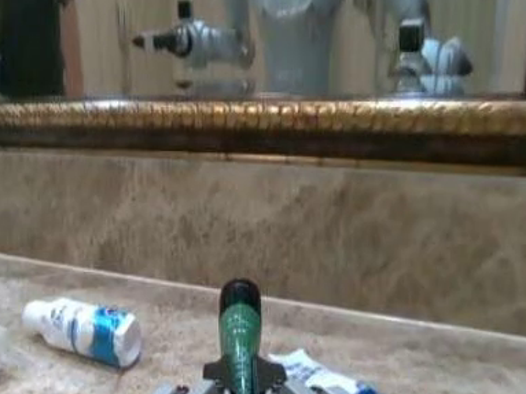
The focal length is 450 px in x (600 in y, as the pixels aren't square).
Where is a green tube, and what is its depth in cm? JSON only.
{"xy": [241, 301], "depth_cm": 25.9}
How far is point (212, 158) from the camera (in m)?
0.537
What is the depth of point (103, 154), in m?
0.605
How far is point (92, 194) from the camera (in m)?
0.618
